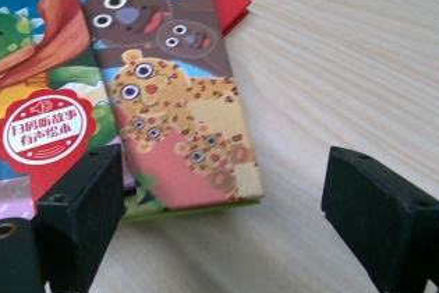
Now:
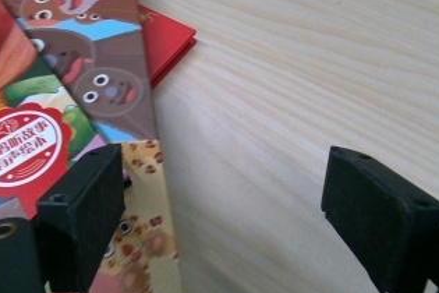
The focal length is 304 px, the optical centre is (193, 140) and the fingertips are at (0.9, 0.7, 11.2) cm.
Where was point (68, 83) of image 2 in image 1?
[149, 32]
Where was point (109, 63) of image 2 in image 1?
[185, 17]
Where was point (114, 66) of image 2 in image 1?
[190, 19]
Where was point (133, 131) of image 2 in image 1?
[211, 71]
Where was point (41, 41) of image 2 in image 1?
out of view
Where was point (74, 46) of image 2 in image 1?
[153, 2]
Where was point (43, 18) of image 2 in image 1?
out of view
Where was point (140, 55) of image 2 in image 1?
[211, 12]
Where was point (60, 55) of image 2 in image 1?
[141, 8]
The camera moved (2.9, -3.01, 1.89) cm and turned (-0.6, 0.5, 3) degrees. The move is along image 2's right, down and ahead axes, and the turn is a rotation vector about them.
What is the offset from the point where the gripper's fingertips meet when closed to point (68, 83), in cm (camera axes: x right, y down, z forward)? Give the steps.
Same point in image 1: (149, 32)
Lens distortion: small
With the camera's turn undone = (149, 32) rotated by (0.6, -0.5, -3) degrees = (140, 31)
Disparity in x = 140 − 68 = 72 px
Pixels from centre = 140 − 193 = -53 px
Depth = (focal length × move right − pixels from centre × move ahead) ÷ disparity = (304 × 2.9 − (-53) × 1.89) ÷ 72 = (881.6 − (-100.17)) ÷ 72 = 981.77 ÷ 72 = 13.6 cm
Right of the camera = (x − centre x) × depth ÷ focal length = (68 − 193) × 13.6 ÷ 304 = -5.6 cm
Down from the camera = (y − centre y) × depth ÷ focal length = (83 − 140) × 13.6 ÷ 304 = -2.5 cm
From the fingertips = (right, down, depth) − fingertips = (-5.6, -2.5, 13.6) − (0.9, 0.7, 11.2) = (-6.5, -3.2, 2.4) cm
If I closed now, would that point be between the fingertips? no
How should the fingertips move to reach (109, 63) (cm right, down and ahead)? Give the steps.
Same point in image 1: (185, 17)
Lens distortion: small
With the camera's turn undone = (185, 17) rotated by (0.6, -0.5, -3) degrees = (176, 14)
Disparity in x = 176 − 109 = 67 px
Pixels from centre = 176 − 193 = -17 px
Depth = (focal length × move right − pixels from centre × move ahead) ÷ disparity = (304 × 2.9 − (-17) × 1.89) ÷ 67 = (881.6 − (-32.13)) ÷ 67 = 913.73 ÷ 67 = 13.6 cm
Right of the camera = (x − centre x) × depth ÷ focal length = (109 − 193) × 13.6 ÷ 304 = -3.8 cm
Down from the camera = (y − centre y) × depth ÷ focal length = (63 − 140) × 13.6 ÷ 304 = -3.4 cm
From the fingertips = (right, down, depth) − fingertips = (-3.8, -3.4, 13.6) − (0.9, 0.7, 11.2) = (-4.7, -4.1, 2.4) cm
If I closed now, would that point be between the fingertips? no
